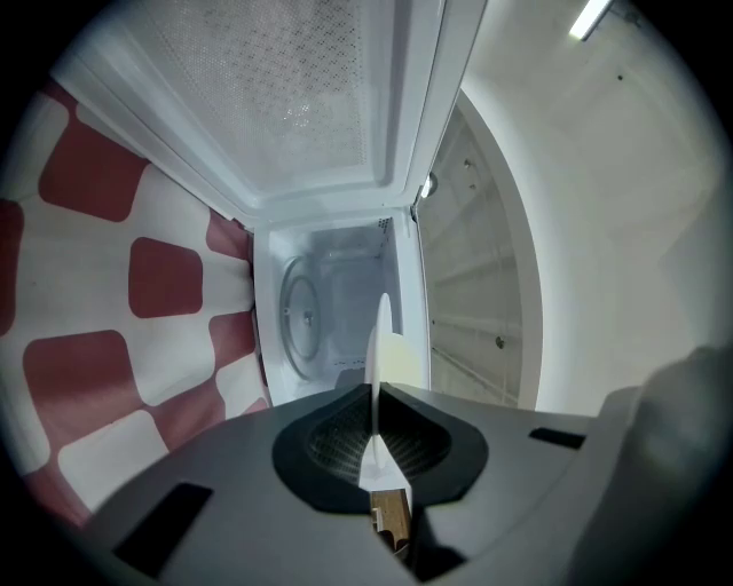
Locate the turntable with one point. (299, 331)
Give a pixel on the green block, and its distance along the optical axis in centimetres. Not in the image
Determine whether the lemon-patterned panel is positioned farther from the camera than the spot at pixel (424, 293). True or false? Not in the image
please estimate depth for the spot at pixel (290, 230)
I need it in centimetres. Approximately 23.0 centimeters
